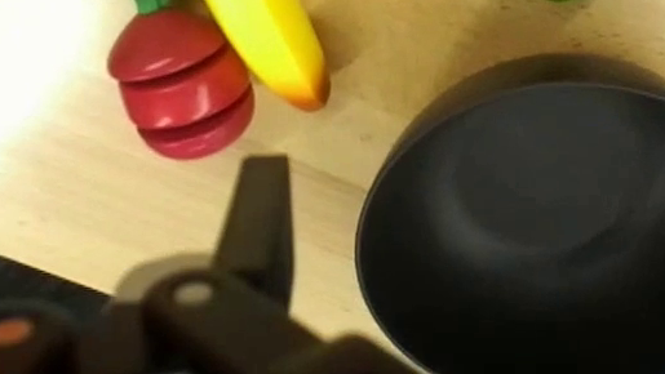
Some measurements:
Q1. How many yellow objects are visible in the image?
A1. One

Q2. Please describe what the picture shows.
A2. The picture shows a dark gripper above a light wooden surface, on which there are a red segmented toy with a green top, a yellow toy resembling a banana, and a large black bowl.

Q3. How far away does the sliced radish at pixel <182, 89> sit from the point where this was shot (cm)?
A3. 37.0 cm

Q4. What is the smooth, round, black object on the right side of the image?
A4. A black bowl

